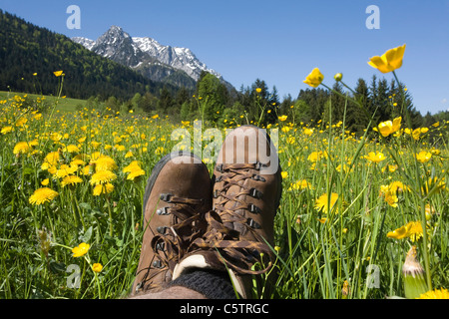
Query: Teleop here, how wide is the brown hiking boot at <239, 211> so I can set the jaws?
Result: The true width of the brown hiking boot at <239, 211> is 10.2 cm.
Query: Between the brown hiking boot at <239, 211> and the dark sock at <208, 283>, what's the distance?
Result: The distance of the brown hiking boot at <239, 211> from the dark sock at <208, 283> is about 19.0 cm.
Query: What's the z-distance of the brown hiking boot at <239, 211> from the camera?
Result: From where the picture was taken, the brown hiking boot at <239, 211> is about 66.1 cm away.
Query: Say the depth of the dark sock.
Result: The z-distance from the camera to the dark sock is 48.9 cm.
